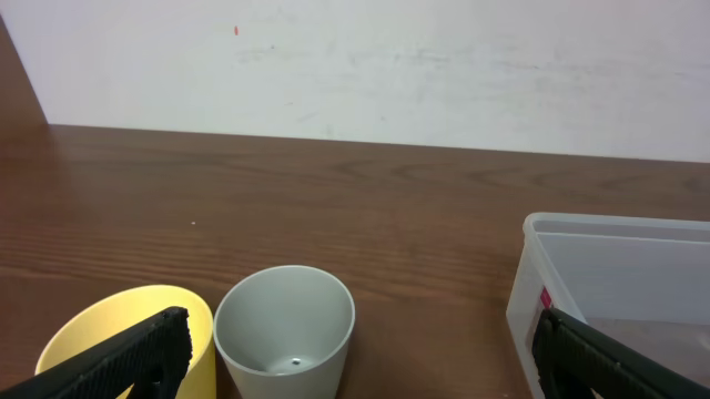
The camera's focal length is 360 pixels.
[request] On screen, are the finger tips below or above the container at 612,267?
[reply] below
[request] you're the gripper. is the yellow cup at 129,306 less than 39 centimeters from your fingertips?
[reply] yes
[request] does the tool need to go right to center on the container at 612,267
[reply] yes
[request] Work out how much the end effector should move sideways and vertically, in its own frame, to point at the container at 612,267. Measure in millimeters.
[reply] 206 millimeters to the right, 105 millimeters down
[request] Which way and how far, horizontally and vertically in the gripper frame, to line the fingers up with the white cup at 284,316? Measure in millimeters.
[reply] 53 millimeters to the left, 110 millimeters down
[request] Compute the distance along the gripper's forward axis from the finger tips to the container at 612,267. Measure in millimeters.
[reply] approx. 169 millimeters
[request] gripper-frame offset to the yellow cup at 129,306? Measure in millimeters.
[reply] 137 millimeters to the left, 76 millimeters down, 92 millimeters forward
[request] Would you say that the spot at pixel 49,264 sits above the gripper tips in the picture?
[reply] yes
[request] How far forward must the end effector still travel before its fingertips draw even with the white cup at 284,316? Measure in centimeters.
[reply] approx. 12.0 centimeters
